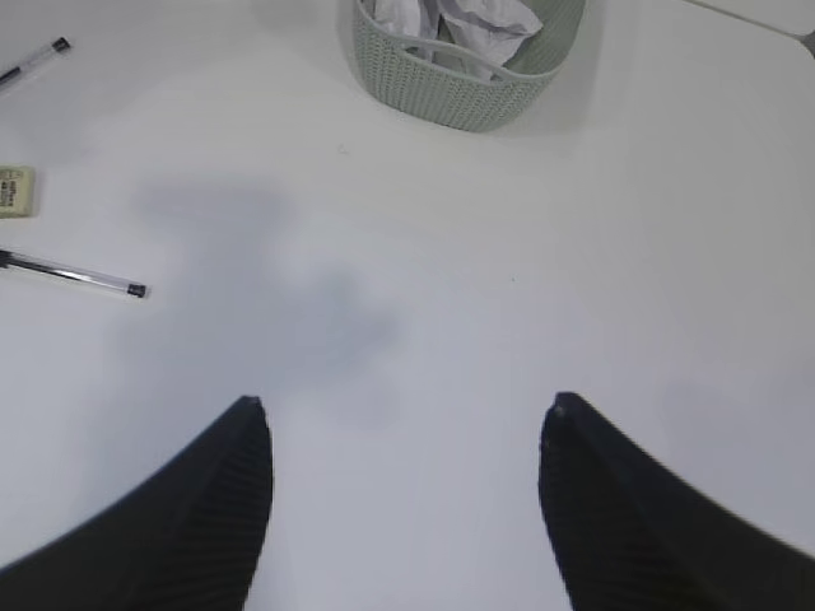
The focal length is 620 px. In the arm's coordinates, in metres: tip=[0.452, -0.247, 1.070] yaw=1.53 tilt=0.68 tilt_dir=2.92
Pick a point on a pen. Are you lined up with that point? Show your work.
Pen: pixel (70, 273)
Spot straight below the gripper: (329, 431)
Error right in the image: about -0.163 m
Error up in the image: about 0.099 m
Image right, in the arm's axes = (cos(yaw), sin(yaw)) = (cos(1.53), sin(1.53)) = (0.041, 0.999)
Image up, in the arm's axes = (-sin(yaw), cos(yaw)) = (-0.999, 0.041)
Move = error right * image right + error up * image up = -0.163 * (0.041, 0.999) + 0.099 * (-0.999, 0.041) = (-0.106, -0.159) m
New position = tip + move = (0.452, -0.247) + (-0.106, -0.159) = (0.346, -0.406) m
Distance to move = sqrt((-0.106)^2 + (-0.159)^2) = 0.191 m
Lined up (within 0.02 m)? 0.191 >= 0.02, so no
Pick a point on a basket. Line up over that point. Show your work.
Basket: pixel (471, 96)
Spot straight below the gripper: (329, 431)
Error right in the image: about 0.090 m
Error up in the image: about 0.220 m
Image right, in the arm's axes = (cos(yaw), sin(yaw)) = (cos(1.53), sin(1.53)) = (0.041, 0.999)
Image up, in the arm's axes = (-sin(yaw), cos(yaw)) = (-0.999, 0.041)
Move = error right * image right + error up * image up = 0.090 * (0.041, 0.999) + 0.220 * (-0.999, 0.041) = (-0.216, 0.099) m
New position = tip + move = (0.452, -0.247) + (-0.216, 0.099) = (0.236, -0.148) m
Distance to move = sqrt((-0.216)^2 + 0.099^2) = 0.238 m
Lined up already (within 0.02 m)? 0.238 >= 0.02, so no
